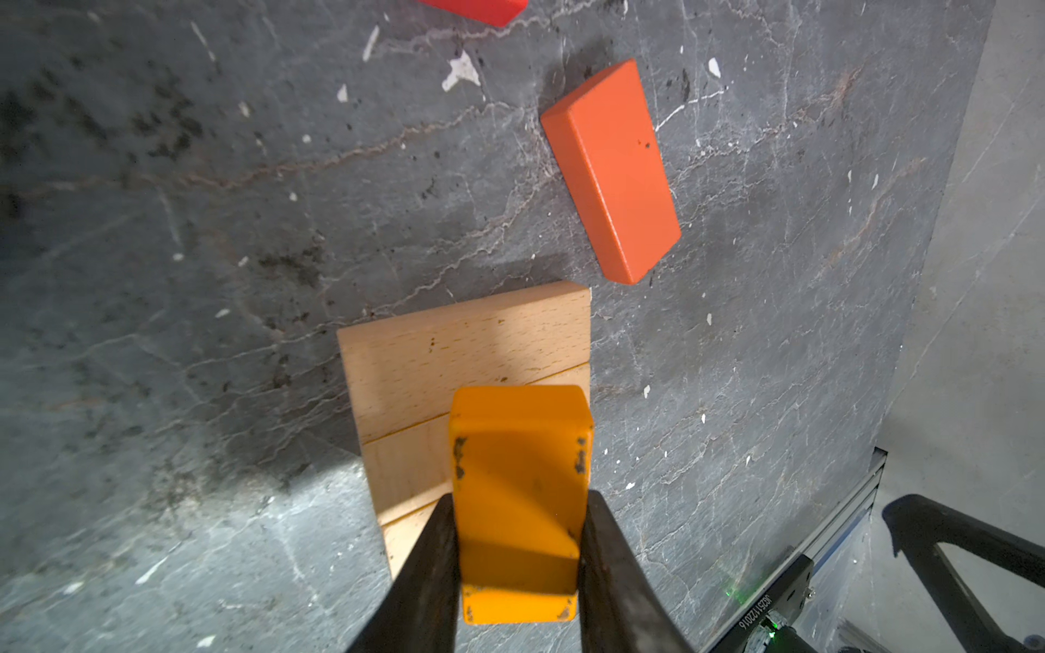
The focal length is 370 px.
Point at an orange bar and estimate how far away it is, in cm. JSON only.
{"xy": [596, 125], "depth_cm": 10.6}
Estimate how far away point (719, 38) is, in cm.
14.5
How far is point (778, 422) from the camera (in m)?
0.263
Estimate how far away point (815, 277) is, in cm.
24.2
